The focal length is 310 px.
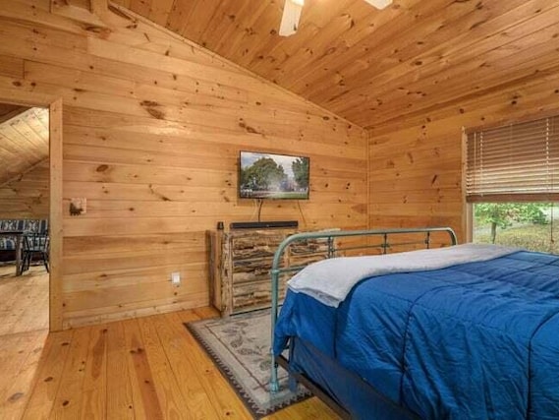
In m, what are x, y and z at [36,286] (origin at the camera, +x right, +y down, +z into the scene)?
(-3.38, 1.07, 4.35)

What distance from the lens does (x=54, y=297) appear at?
2838 millimetres

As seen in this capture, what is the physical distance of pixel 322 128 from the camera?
4.28 m

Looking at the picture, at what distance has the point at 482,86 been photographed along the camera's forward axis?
302 cm

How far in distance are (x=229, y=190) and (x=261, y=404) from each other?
2.36m

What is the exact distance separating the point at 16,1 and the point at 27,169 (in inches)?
223

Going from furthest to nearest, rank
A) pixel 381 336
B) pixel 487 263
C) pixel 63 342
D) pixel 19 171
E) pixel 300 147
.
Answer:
pixel 19 171
pixel 300 147
pixel 63 342
pixel 487 263
pixel 381 336

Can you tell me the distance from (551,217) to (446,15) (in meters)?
2.05

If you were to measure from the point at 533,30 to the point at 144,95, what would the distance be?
3409 millimetres

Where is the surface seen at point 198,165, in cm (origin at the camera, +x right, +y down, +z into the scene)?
(-90, -49, 347)

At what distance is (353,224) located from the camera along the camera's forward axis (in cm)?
452

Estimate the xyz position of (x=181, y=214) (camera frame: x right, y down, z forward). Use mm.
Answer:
(-1069, 53, 3387)

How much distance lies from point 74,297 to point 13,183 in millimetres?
6137

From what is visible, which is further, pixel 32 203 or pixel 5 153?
pixel 32 203

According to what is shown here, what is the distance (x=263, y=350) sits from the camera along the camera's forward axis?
2.39 metres

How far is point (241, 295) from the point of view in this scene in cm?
318

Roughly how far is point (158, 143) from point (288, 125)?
162 centimetres

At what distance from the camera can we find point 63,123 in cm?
288

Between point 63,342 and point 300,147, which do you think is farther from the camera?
point 300,147

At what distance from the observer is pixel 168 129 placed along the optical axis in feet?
10.9

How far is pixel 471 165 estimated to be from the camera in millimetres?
3365

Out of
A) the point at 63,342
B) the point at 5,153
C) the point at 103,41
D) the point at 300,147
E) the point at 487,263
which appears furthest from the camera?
the point at 5,153

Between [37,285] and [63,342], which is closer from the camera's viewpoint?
[63,342]
